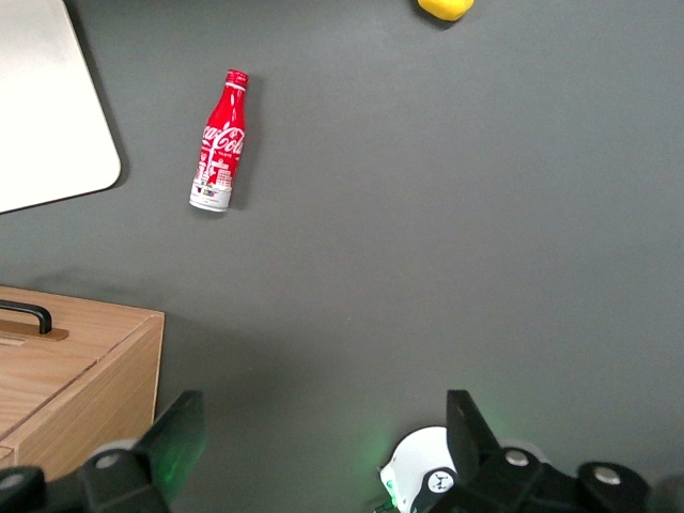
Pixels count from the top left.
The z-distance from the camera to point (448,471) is 63.9 cm.
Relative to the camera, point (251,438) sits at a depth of 69.2 cm.
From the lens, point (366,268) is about 64.4 cm away.
